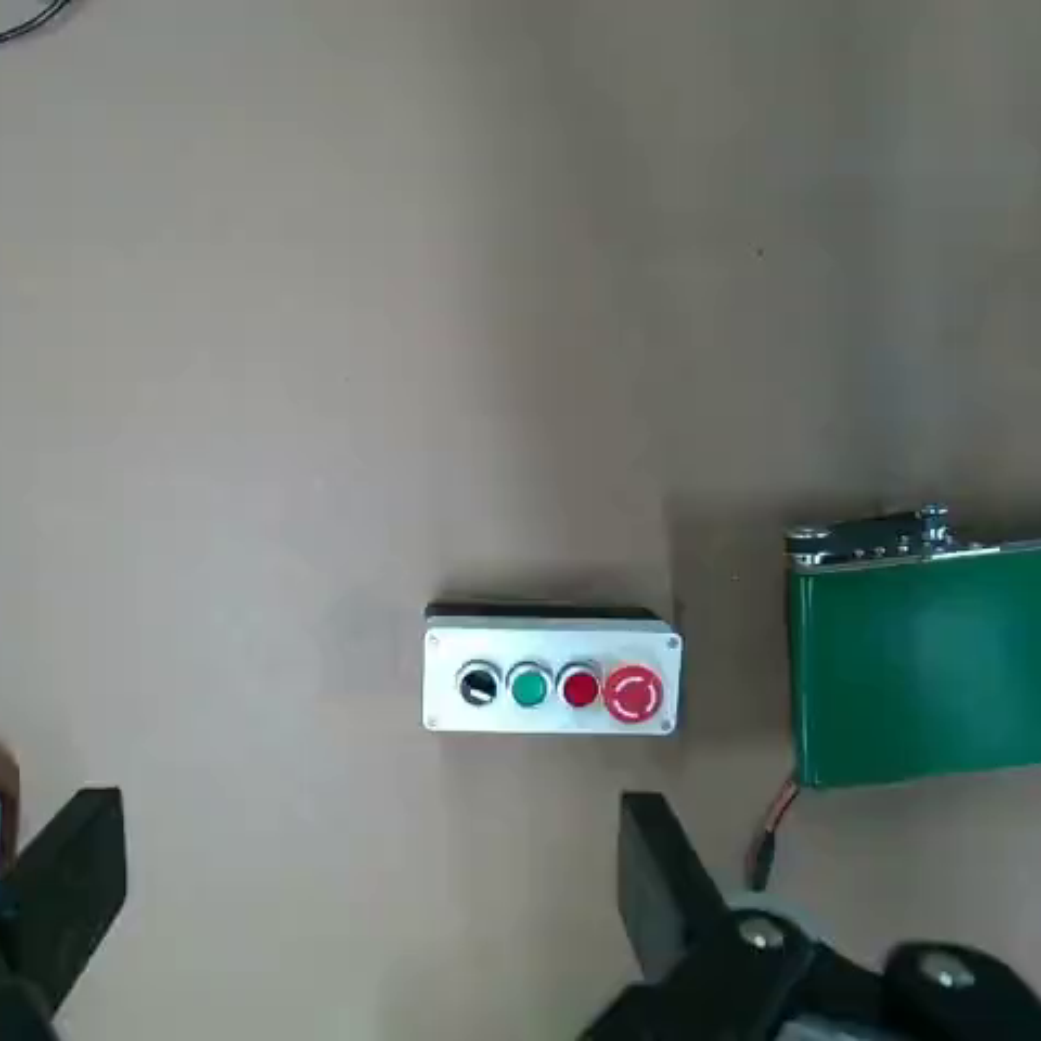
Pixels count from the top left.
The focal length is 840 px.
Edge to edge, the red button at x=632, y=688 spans 4 centimeters.
